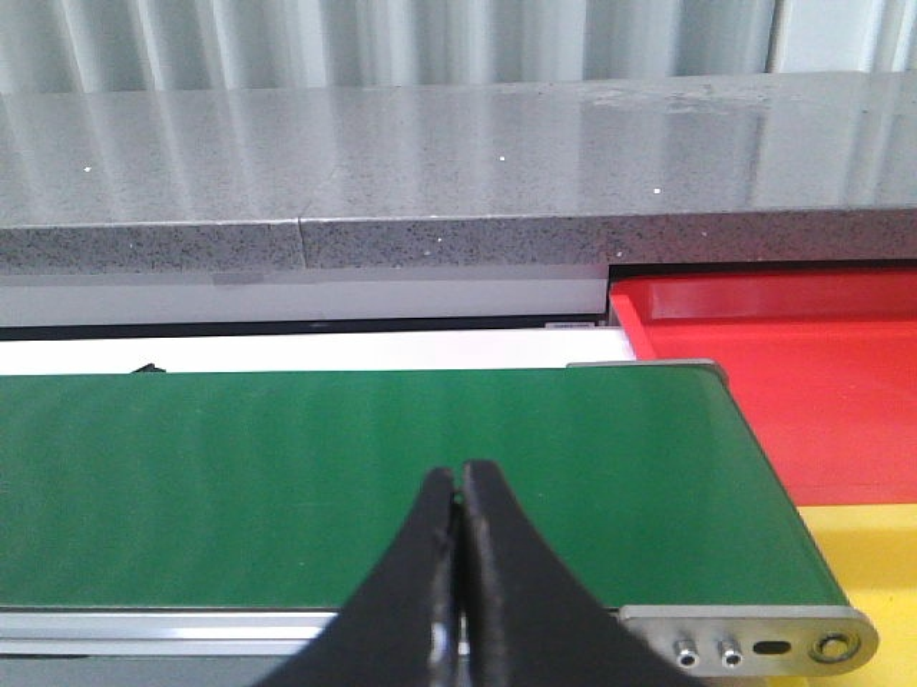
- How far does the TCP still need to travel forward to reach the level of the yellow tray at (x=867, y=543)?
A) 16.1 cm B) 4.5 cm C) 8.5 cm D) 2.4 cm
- A
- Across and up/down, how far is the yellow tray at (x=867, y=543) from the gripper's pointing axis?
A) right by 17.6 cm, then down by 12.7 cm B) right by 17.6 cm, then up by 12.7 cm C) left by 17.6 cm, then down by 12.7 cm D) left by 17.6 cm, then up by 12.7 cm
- A
